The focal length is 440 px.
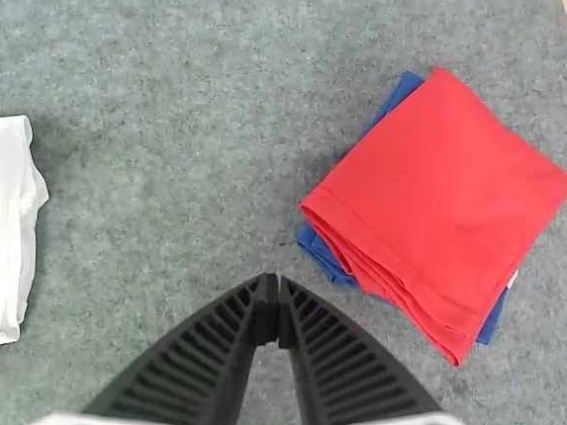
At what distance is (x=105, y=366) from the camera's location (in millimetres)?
294

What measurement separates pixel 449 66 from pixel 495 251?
0.166 metres

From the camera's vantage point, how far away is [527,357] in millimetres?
345

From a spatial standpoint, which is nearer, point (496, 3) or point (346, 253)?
point (346, 253)

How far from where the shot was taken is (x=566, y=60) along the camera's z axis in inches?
15.71

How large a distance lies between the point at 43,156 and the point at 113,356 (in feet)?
0.463

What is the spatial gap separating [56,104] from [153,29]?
0.087 m

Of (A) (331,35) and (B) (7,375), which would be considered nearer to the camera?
(B) (7,375)

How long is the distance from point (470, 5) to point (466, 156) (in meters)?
0.161

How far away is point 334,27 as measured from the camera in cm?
36.1

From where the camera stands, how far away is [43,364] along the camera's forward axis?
290 mm

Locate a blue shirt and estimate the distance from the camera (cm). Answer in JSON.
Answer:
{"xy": [402, 91], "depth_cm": 34.9}

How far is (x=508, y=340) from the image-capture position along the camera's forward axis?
345 mm

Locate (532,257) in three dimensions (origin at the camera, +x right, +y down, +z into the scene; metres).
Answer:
(0.206, 0.037, 0.360)

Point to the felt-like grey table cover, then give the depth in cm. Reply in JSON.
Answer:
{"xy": [178, 76], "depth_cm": 33.3}

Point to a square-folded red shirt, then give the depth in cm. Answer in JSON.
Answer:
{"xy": [444, 214], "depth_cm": 30.9}

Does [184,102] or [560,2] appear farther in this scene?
[560,2]

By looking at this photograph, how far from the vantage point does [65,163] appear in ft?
1.019

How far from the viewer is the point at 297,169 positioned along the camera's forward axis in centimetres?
33.6

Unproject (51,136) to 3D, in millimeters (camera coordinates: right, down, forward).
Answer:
(-157, -51, 313)
